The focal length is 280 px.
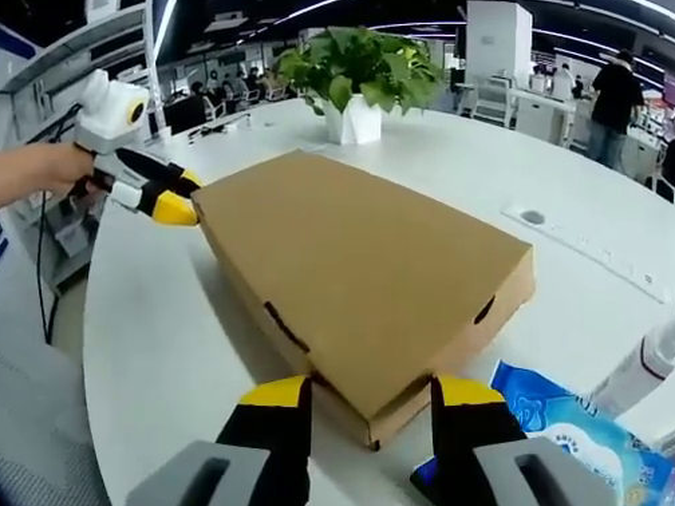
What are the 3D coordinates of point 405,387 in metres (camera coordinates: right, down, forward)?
(0.025, 0.052, 0.098)

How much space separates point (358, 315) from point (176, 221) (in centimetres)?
20.8

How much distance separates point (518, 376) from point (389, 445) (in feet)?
0.315

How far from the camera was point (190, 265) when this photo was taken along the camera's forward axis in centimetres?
32.9

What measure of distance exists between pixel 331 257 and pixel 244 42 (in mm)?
7067

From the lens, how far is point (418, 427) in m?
0.158

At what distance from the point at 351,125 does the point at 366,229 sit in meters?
0.506

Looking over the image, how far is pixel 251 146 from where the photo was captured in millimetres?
748

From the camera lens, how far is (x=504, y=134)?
715mm

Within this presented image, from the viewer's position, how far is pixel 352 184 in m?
0.239

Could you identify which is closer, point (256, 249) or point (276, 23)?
point (256, 249)

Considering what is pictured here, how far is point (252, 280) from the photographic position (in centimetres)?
15.6

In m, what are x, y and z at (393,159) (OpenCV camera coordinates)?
(0.109, -0.189, 0.540)

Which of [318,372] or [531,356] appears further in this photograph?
[531,356]

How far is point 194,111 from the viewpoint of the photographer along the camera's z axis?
225.1cm

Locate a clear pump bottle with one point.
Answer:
[651,355]

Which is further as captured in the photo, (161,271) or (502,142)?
(502,142)

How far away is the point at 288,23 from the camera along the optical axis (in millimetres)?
4886
